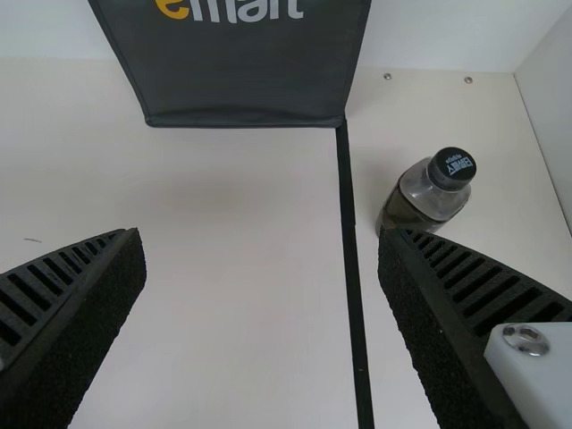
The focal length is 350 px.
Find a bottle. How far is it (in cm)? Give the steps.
Location: (427, 192)
Edge pixels: (402, 174), (448, 220)
Span in pixels = sqrt((448 - 402)**2 + (220 - 174)**2) = 65 px
Actual span ~ 6.6 cm
Depth = focal length * actual span / span in pixels = 350 * 6.6 / 65 = 35.5 cm
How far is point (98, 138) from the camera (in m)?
0.514
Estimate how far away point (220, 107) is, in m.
0.492
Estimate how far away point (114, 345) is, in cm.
39.5
